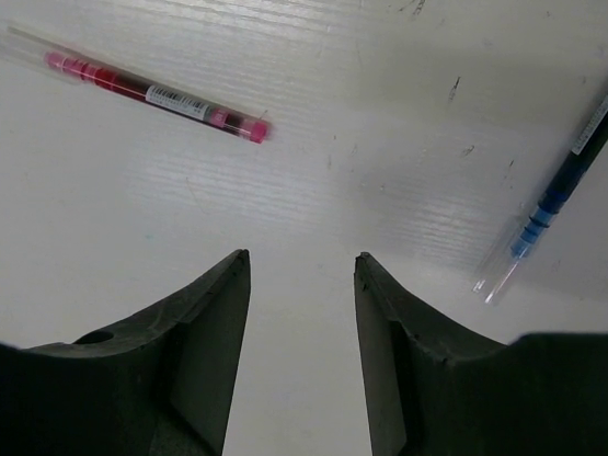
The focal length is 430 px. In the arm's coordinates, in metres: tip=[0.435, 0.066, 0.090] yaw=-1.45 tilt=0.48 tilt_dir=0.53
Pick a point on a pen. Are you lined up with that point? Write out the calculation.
Pen: at (19, 46)
Where the gripper would land: (335, 184)
Error right in the image ≈ -0.161 m
Error up in the image ≈ 0.063 m
Image right, in the arm's axes = (cos(yaw), sin(yaw)) = (cos(-1.45), sin(-1.45)) = (0.121, -0.993)
Image up, in the arm's axes = (-sin(yaw), cos(yaw)) = (0.993, 0.121)
Move = error right × image right + error up × image up = -0.161 × (0.121, -0.993) + 0.063 × (0.993, 0.121) = (0.043, 0.167) m
Goal = tip + move = (0.435, 0.066) + (0.043, 0.167) = (0.478, 0.233) m
Length of the move = √(0.043² + 0.167²) = 0.172 m
Lined up (within 0.02 m)? 0.172 ≥ 0.02, so no
